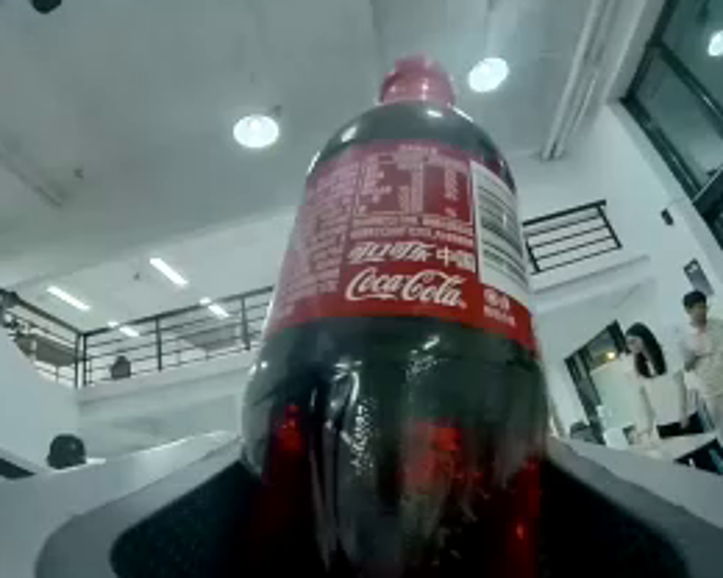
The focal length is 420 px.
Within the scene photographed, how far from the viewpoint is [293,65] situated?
484.0 centimetres

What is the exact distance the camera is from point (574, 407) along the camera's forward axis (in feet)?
23.98

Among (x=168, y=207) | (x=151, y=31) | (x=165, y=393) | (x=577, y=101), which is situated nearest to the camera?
(x=151, y=31)

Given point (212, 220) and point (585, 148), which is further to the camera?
point (212, 220)

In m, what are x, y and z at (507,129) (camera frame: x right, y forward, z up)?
(2.205, 5.806, 2.409)

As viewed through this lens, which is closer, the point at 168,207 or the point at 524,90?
the point at 524,90

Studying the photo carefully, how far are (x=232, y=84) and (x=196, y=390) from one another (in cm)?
406.3

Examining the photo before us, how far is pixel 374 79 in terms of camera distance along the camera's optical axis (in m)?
5.23

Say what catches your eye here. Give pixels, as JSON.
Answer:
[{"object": "bottle", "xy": [387, 457]}]

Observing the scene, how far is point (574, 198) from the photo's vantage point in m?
5.70

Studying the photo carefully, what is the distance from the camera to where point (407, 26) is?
4.61 m

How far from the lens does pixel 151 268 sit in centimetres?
719.1

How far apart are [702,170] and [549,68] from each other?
2.43m

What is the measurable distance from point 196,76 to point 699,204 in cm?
632.5

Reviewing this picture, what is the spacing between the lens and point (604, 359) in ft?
21.04

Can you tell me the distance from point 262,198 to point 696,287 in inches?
250.00

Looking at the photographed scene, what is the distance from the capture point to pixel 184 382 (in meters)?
5.57

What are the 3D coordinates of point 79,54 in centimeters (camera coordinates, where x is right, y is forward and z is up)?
(-337.4, 399.8, 264.2)
